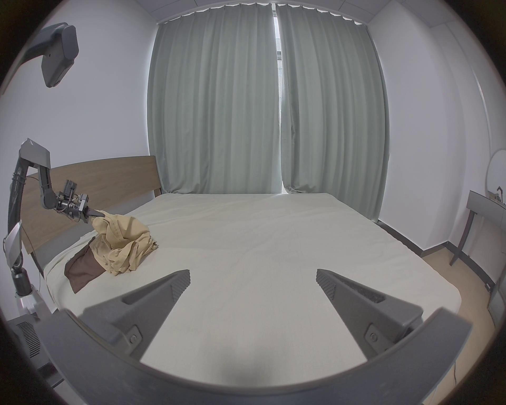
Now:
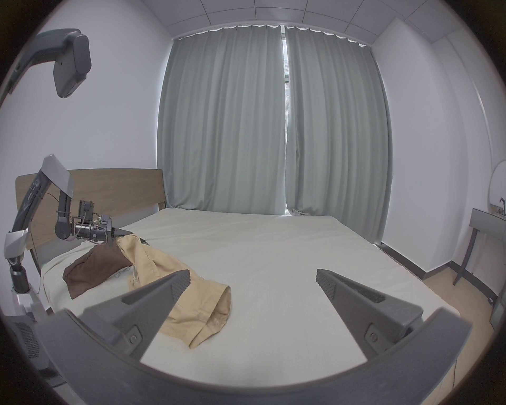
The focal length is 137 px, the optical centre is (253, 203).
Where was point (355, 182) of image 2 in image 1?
[352, 159]
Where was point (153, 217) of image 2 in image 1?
[150, 204]
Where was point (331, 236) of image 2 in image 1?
[328, 212]
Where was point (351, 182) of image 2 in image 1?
[347, 159]
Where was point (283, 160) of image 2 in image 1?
[278, 138]
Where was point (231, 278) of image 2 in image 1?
[230, 255]
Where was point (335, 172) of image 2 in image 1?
[331, 149]
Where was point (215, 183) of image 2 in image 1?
[210, 165]
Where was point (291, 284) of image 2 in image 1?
[290, 258]
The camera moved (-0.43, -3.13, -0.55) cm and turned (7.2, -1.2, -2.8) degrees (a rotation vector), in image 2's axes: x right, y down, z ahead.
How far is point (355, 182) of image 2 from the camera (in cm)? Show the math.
Match in image 1: (352, 159)
Lens distortion: too large to triangulate
Depth ~ 128.0 cm
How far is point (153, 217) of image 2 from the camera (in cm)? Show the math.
Match in image 1: (150, 204)
Lens distortion: too large to triangulate
Depth ~ 115.1 cm
